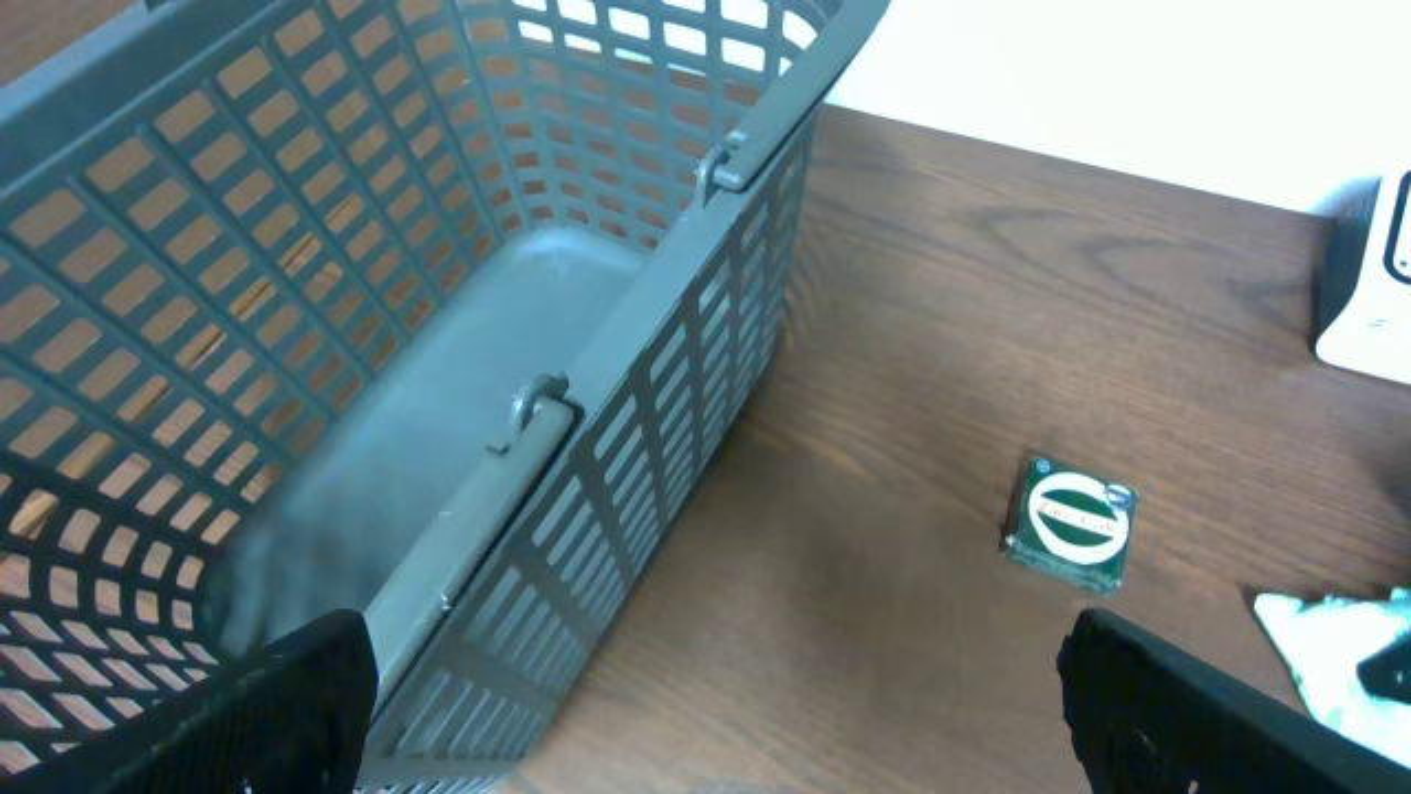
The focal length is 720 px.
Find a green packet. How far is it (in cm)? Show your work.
Pixel: (1074, 508)
Opposite edges: (1054, 575), (1090, 475)
Size in the image = √((1090 - 1054)² + (575 - 475)²) = 106 px
Real size ≈ 6.3 cm
Depth = focal length × real size / size in the image = 720 × 6.3 / 106 = 42.8 cm
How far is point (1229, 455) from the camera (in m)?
0.457
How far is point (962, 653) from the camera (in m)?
0.407
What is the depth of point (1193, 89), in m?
0.522
